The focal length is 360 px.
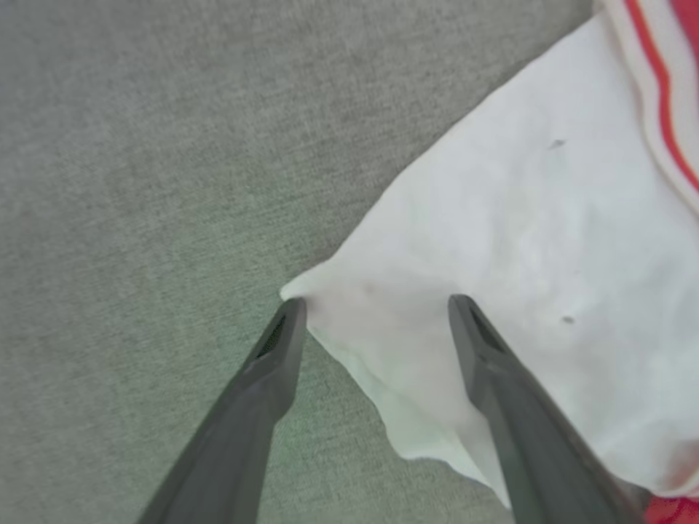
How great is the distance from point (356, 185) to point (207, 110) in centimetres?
5.0

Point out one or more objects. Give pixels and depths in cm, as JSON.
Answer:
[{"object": "white sleeve", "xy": [536, 255], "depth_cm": 9.9}]

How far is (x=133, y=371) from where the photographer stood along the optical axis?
12.3 cm

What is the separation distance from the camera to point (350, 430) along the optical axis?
0.392 feet

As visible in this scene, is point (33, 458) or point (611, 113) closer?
point (611, 113)

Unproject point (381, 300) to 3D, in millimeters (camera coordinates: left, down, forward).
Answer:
(-10, 11, 107)

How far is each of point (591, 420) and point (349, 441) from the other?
0.076m

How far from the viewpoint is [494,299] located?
10.3 cm

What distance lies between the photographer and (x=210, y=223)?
11.4cm

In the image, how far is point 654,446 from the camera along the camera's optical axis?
0.100m

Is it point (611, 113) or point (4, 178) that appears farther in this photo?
point (4, 178)

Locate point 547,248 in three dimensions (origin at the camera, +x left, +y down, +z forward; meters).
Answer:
(-0.057, -0.004, 0.098)

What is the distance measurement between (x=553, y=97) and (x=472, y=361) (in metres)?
0.077

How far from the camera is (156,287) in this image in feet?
0.388

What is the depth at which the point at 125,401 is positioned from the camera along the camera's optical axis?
125mm

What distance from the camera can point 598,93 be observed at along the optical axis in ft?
0.308

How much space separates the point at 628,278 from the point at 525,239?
0.033 meters
